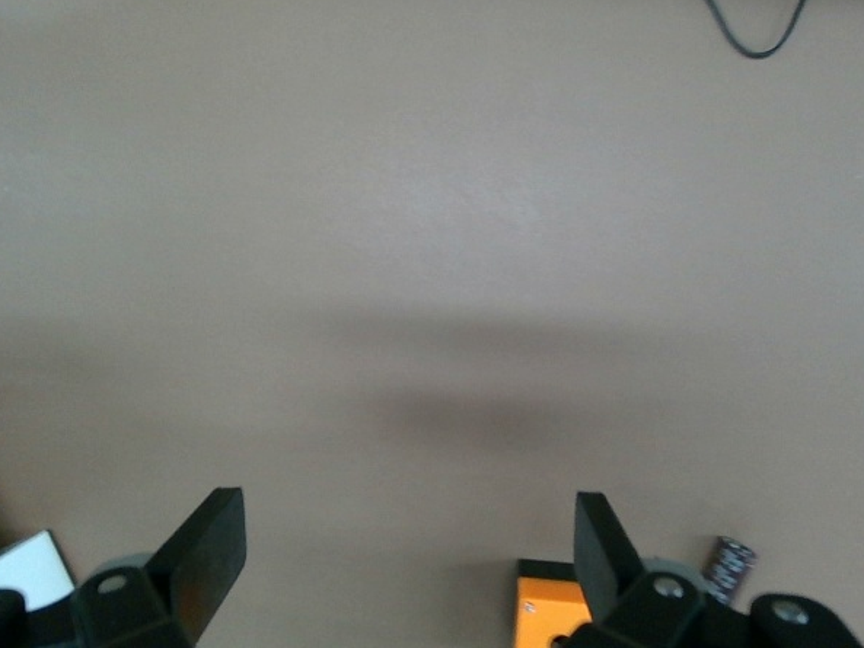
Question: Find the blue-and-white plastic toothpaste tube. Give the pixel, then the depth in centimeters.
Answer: Blue-and-white plastic toothpaste tube not visible.

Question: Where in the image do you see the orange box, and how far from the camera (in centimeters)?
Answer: [544, 612], 46.2 centimeters

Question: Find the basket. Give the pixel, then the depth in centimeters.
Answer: No basket visible.

